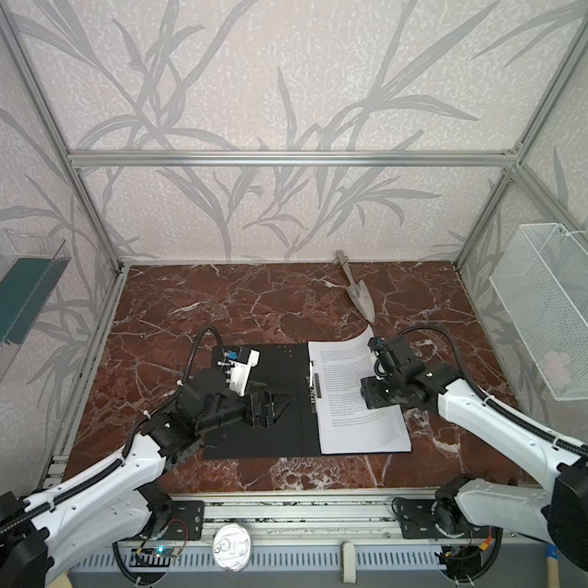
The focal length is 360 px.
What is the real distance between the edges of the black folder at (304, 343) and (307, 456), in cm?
30.2
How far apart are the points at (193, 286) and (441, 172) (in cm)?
81.9
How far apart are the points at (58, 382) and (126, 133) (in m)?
0.68
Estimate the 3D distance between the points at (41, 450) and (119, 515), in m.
0.44
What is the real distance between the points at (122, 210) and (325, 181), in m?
0.62
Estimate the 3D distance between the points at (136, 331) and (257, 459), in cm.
51.0
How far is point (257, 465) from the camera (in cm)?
82.9
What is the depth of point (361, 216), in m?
1.15
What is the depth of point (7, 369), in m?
0.61
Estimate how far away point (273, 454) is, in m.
0.84
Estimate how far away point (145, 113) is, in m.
0.89
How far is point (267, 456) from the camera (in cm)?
83.7
